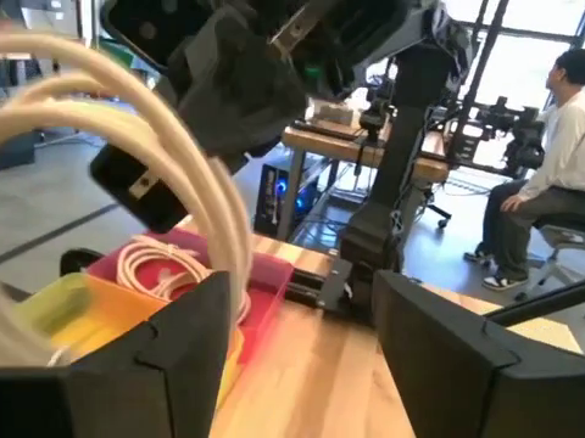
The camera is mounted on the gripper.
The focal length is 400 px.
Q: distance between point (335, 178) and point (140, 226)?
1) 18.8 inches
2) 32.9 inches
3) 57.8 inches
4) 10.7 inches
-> 3
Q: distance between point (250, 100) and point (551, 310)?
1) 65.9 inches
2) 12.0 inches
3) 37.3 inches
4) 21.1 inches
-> 4
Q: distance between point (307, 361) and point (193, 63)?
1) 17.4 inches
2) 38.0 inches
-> 1
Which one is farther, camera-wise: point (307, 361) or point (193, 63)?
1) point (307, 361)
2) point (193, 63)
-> 1
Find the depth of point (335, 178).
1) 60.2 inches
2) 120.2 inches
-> 2
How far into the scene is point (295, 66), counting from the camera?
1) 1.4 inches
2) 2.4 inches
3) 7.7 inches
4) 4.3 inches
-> 3
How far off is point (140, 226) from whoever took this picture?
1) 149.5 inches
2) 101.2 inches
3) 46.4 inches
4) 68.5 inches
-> 2
